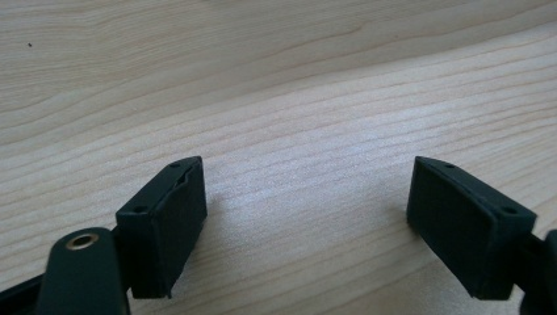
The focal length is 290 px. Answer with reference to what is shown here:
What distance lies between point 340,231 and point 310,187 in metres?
0.020

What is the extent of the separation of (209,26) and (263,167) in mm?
92

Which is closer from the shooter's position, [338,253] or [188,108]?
[338,253]

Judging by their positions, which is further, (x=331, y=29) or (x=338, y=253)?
(x=331, y=29)

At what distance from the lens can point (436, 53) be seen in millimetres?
145

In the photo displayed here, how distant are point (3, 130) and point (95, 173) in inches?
2.02

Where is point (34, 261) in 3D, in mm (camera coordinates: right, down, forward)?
(-84, 36, 97)

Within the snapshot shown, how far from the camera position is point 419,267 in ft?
0.314

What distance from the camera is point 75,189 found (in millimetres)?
110

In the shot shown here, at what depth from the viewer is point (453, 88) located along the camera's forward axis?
0.438 ft

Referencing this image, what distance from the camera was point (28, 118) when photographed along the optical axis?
0.415ft

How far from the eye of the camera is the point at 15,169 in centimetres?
11.4

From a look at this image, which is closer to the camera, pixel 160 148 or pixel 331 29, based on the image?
pixel 160 148

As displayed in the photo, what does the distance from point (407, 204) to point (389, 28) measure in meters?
0.102

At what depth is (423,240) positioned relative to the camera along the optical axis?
10.0 centimetres

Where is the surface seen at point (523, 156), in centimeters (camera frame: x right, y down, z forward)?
(10.0, 0.0, 11.6)

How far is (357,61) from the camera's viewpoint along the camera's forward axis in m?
0.143

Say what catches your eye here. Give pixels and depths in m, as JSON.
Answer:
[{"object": "bare tabletop", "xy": [276, 84], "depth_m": 0.135}]
